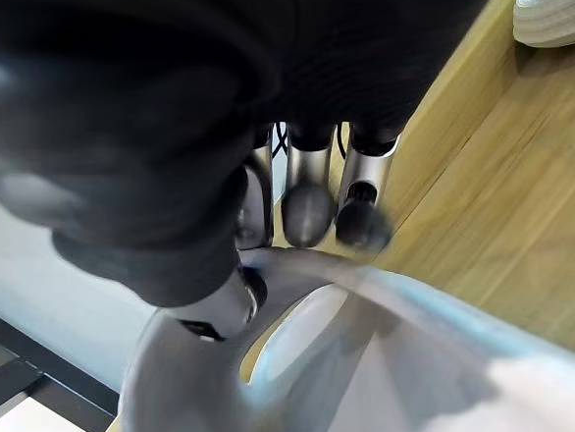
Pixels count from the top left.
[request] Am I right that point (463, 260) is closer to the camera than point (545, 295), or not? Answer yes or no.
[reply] no
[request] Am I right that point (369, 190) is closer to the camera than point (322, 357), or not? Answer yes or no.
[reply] yes
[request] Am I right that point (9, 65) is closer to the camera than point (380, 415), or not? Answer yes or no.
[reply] yes
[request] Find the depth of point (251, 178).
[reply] about 103mm
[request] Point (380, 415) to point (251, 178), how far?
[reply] about 104mm
